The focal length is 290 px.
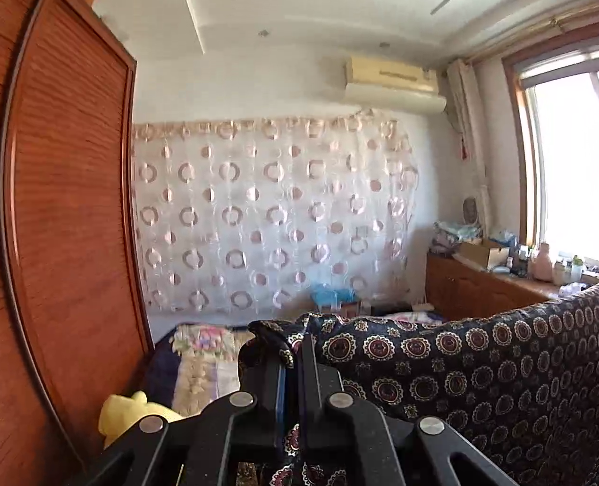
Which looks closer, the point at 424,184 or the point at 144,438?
the point at 144,438

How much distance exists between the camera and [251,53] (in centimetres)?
191.1

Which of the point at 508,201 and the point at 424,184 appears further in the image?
the point at 424,184

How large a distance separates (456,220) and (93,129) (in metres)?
2.608

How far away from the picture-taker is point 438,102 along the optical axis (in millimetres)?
1941

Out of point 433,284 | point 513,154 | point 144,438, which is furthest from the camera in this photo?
point 433,284

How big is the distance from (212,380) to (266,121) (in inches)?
67.67

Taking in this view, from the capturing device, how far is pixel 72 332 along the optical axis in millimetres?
587

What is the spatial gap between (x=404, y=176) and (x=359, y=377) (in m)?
2.275

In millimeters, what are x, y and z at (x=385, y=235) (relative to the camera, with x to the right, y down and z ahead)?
(668, -62, 2199)

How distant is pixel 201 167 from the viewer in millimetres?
1932

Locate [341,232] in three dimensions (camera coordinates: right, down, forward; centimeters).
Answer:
(31.1, -7.9, 215.9)

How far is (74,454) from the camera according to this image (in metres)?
0.418

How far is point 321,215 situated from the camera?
212.0 centimetres

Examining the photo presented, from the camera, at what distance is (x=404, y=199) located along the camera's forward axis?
2.199 metres

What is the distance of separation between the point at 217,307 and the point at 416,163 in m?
1.934

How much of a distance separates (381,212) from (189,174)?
144.2cm

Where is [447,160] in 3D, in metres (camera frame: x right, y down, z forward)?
(1.289, -0.743, 2.252)

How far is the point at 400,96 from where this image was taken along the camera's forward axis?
6.257ft

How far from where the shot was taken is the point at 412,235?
2.264 metres

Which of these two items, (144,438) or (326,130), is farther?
(326,130)

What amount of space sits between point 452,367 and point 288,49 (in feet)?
7.972

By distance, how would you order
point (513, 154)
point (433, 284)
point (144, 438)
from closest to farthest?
point (144, 438), point (513, 154), point (433, 284)
